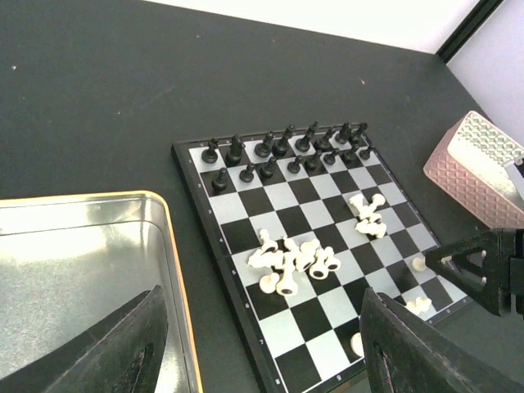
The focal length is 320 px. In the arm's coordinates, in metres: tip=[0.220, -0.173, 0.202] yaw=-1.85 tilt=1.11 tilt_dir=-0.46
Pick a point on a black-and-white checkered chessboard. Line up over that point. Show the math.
Black-and-white checkered chessboard: at (299, 335)
Spot straight below the gripper: (188, 372)
Error right in the picture ~ 0.095 m
Error up in the picture ~ 0.039 m
Picture right, in the arm's axes = (cos(yaw), sin(yaw)) = (cos(-1.85), sin(-1.85)) = (-0.276, -0.961)
Picture up, in the arm's axes = (-sin(yaw), cos(yaw)) = (0.961, -0.276)
Move = error right * picture right + error up * picture up = 0.095 * (-0.276, -0.961) + 0.039 * (0.961, -0.276) = (0.011, -0.102) m
Goal = tip + move = (0.220, -0.173) + (0.011, -0.102) = (0.231, -0.275) m
Distance to move = sqrt(0.011**2 + (-0.102)**2) = 0.103 m
Already lined up (within 0.02 m)? 0.103 >= 0.02, so no
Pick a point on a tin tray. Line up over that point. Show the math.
Tin tray: at (80, 254)
Spot straight below the gripper: (188, 372)
Error right in the picture ~ -0.097 m
Error up in the picture ~ 0.089 m
Picture right, in the arm's axes = (cos(yaw), sin(yaw)) = (cos(-1.85), sin(-1.85)) = (-0.276, -0.961)
Picture up, in the arm's axes = (-sin(yaw), cos(yaw)) = (0.961, -0.276)
Move = error right * picture right + error up * picture up = -0.097 * (-0.276, -0.961) + 0.089 * (0.961, -0.276) = (0.112, 0.069) m
Goal = tip + move = (0.220, -0.173) + (0.112, 0.069) = (0.332, -0.104) m
Distance to move = sqrt(0.112**2 + 0.069**2) = 0.132 m
Already lined up (within 0.02 m)? 0.132 >= 0.02, so no
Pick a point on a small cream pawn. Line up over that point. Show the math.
Small cream pawn: at (268, 282)
Spot straight below the gripper: (188, 372)
Error right in the picture ~ 0.062 m
Error up in the picture ~ 0.078 m
Picture right, in the arm's axes = (cos(yaw), sin(yaw)) = (cos(-1.85), sin(-1.85)) = (-0.276, -0.961)
Picture up, in the arm's axes = (-sin(yaw), cos(yaw)) = (0.961, -0.276)
Move = error right * picture right + error up * picture up = 0.062 * (-0.276, -0.961) + 0.078 * (0.961, -0.276) = (0.058, -0.081) m
Goal = tip + move = (0.220, -0.173) + (0.058, -0.081) = (0.278, -0.254) m
Distance to move = sqrt(0.058**2 + (-0.081)**2) = 0.100 m
Already lined up (within 0.02 m)? 0.100 >= 0.02, so no
